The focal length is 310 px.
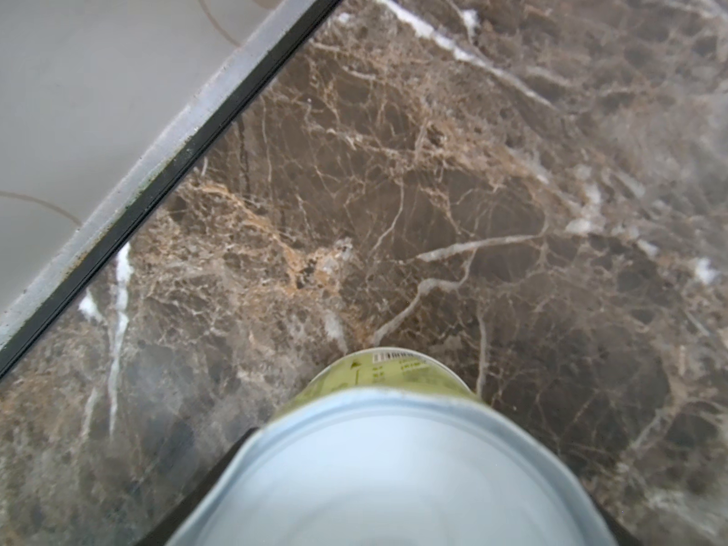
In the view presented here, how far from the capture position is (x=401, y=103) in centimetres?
12.3

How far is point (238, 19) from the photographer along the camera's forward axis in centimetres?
17.2

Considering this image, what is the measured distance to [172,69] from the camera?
0.543ft

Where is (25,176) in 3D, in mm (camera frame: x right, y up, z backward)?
(-154, 41, -151)

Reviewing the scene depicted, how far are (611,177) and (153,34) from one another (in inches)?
8.15

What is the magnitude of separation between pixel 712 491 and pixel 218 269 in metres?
0.187

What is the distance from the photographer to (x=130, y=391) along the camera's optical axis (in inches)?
4.87

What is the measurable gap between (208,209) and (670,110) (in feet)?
0.600

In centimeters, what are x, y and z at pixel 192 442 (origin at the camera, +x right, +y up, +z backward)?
(-6.3, -5.9, -11.8)

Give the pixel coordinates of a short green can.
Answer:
(396, 378)

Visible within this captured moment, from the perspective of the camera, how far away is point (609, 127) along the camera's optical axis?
0.110m

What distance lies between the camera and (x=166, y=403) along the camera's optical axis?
0.121 metres

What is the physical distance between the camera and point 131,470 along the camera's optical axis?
4.72 inches

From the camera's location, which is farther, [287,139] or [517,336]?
[287,139]

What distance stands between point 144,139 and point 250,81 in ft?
0.217

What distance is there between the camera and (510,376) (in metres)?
0.105

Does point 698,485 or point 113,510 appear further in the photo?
point 113,510

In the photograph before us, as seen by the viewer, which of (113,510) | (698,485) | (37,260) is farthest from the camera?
(37,260)
